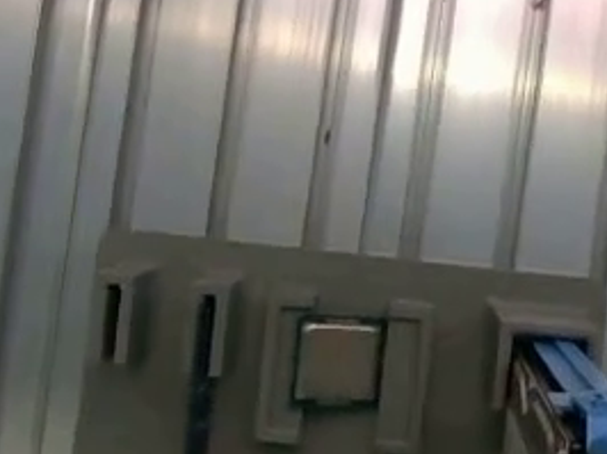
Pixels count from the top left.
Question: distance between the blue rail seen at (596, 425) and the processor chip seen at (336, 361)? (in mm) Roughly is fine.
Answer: 160

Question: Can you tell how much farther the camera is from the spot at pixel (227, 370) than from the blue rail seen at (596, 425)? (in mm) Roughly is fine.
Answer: 150

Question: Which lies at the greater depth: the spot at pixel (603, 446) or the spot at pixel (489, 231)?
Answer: spot at pixel (489, 231)

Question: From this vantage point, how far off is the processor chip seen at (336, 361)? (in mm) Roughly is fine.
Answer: 364

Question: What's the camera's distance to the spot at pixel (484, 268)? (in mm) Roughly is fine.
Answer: 370

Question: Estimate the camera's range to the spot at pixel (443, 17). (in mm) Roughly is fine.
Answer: 376

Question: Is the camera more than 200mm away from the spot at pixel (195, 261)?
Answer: Yes.

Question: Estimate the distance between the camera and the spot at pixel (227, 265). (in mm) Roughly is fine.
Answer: 376

